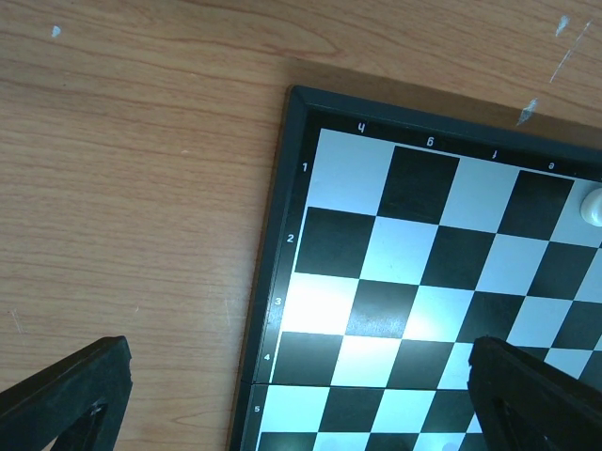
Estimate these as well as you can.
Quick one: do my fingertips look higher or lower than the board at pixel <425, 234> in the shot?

Lower

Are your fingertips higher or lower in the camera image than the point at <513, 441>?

Higher

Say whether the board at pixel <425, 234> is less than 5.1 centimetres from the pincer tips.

No

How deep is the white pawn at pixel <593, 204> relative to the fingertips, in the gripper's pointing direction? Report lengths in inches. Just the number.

3.6

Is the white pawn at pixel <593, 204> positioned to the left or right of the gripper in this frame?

right

